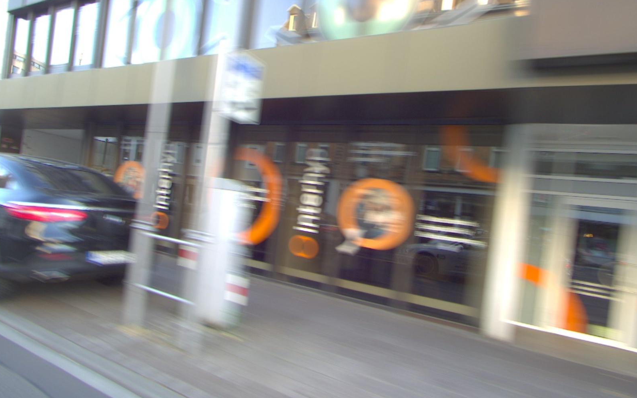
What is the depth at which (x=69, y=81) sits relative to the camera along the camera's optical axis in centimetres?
844

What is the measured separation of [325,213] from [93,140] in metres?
6.76

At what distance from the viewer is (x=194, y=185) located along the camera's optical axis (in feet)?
29.8

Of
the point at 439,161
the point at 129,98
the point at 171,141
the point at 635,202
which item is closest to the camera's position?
the point at 635,202

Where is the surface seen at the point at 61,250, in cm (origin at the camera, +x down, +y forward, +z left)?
(53, 409, 277)

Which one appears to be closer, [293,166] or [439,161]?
[293,166]

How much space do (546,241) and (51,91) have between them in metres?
10.6

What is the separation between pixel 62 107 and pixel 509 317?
963 cm

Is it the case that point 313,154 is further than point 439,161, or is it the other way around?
point 439,161

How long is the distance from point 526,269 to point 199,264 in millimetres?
6270

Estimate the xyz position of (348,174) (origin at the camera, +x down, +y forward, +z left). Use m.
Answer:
(-0.41, 6.87, -0.50)

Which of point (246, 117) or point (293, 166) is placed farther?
point (293, 166)

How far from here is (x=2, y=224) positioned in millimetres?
4049

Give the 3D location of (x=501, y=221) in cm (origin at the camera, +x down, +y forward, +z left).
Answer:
(31, 574, -258)

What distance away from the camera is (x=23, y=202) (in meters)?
4.06

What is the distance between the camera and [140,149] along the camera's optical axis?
11936mm

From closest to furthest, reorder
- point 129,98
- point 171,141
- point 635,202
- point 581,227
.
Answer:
point 635,202, point 129,98, point 171,141, point 581,227

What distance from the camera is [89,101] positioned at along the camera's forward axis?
8021mm

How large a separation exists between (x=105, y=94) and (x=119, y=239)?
174 inches

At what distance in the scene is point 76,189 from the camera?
450 centimetres

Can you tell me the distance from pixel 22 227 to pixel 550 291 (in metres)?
7.52

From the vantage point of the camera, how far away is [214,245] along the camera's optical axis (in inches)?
177

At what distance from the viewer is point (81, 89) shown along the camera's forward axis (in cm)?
825
